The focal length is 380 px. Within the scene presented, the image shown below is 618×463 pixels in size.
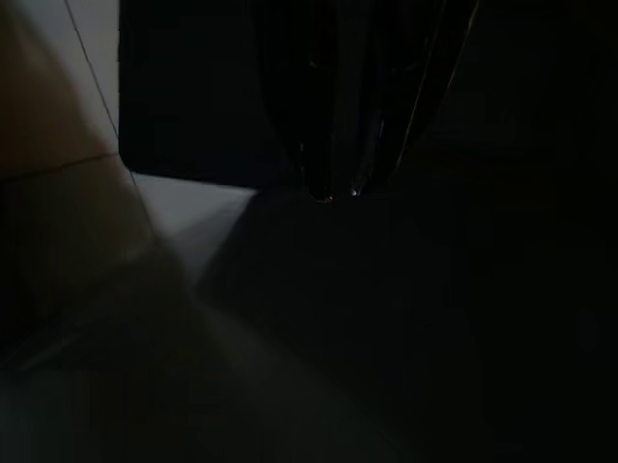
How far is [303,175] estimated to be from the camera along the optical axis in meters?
0.091

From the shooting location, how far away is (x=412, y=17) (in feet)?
0.192

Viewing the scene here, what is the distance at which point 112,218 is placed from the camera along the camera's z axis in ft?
2.771

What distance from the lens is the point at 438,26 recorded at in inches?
2.37

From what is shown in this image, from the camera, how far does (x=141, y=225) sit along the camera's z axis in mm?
837

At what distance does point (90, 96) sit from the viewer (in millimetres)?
728

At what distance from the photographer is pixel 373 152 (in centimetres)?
8.5

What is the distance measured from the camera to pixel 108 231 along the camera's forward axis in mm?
850

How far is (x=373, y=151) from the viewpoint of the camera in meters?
0.084
